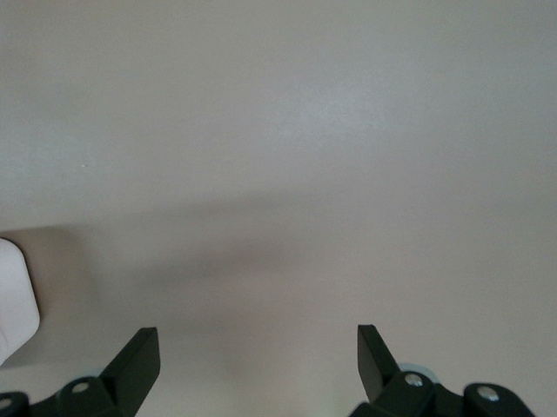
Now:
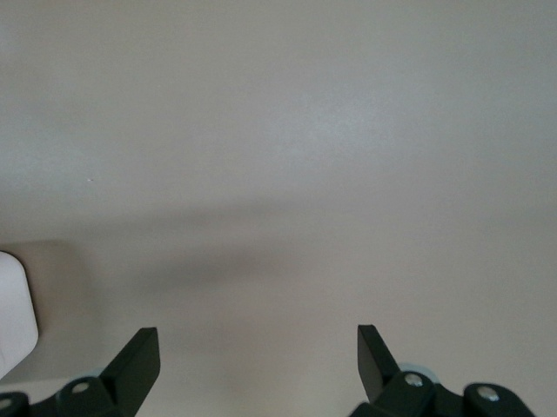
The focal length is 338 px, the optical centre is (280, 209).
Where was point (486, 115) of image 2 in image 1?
[478, 92]
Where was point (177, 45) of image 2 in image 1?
[167, 28]
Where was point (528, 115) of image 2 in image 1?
[520, 92]
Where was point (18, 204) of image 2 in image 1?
[15, 191]
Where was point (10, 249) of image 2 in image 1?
[9, 236]
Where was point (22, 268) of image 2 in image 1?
[21, 254]
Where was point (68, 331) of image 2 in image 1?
[68, 315]
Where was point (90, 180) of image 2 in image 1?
[84, 166]
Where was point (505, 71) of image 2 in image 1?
[496, 47]
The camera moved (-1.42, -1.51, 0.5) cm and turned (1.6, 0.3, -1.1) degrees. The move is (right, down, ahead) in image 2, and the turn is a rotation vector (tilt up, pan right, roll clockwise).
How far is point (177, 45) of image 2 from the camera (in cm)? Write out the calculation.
Match in image 1: (167, 28)
Lens distortion: small
With the camera's turn undone = (167, 28) rotated by (-1.6, -0.3, 1.1) degrees = (170, 38)
Shift in x = 170 - 177 = -7 px, too small to triangulate
Estimated depth ≈ 52.5 cm
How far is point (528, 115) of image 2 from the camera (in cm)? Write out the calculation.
Match in image 1: (520, 92)
Lens distortion: small
With the camera's turn undone = (520, 92) rotated by (-1.6, -0.3, 1.1) degrees = (517, 107)
Shift in x = 517 - 528 = -11 px
Pixels from centre = 517 - 280 = 237 px
Depth = (focal length · move right - pixels from centre · move ahead) / shift = (338 · (-1.42) - 237 · 0.5) / (-11) = (-479.96 - 118.5) / (-11) = -598.46 / (-11) = 54.4 cm
